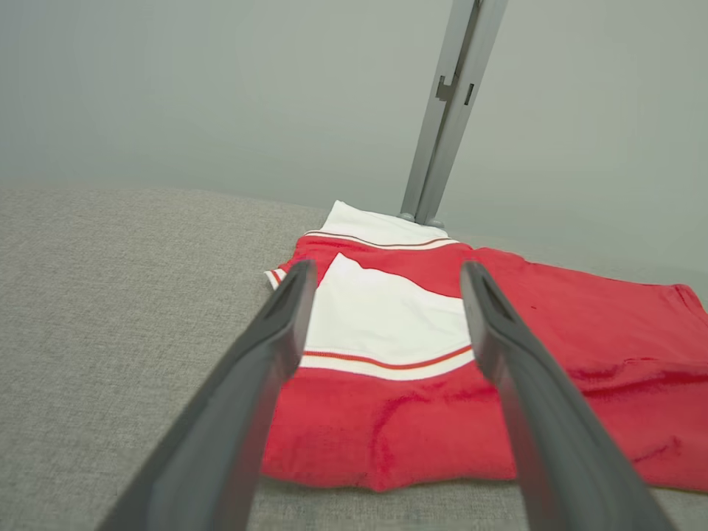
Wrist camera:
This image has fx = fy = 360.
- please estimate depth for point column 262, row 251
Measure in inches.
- 12.3 in
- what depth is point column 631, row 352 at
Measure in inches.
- 10.8 in
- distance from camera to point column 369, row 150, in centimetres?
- 65.1 cm
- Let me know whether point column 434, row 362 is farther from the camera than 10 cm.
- yes
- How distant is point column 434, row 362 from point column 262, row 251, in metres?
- 0.173 m
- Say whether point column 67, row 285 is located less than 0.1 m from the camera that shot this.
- no
